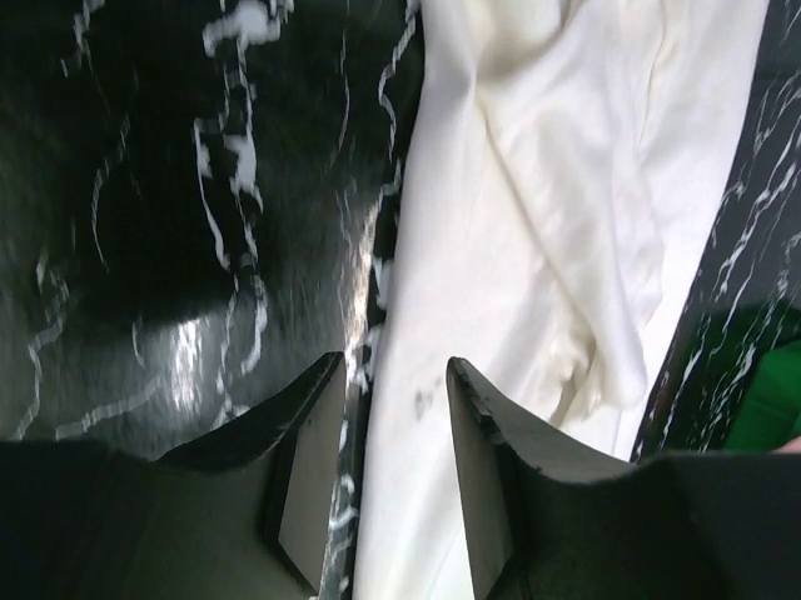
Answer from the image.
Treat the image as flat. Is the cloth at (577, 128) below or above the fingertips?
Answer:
above
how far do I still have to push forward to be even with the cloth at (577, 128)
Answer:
9.5 cm
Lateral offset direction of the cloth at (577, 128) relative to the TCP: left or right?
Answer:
right
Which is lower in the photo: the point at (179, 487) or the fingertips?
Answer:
the point at (179, 487)
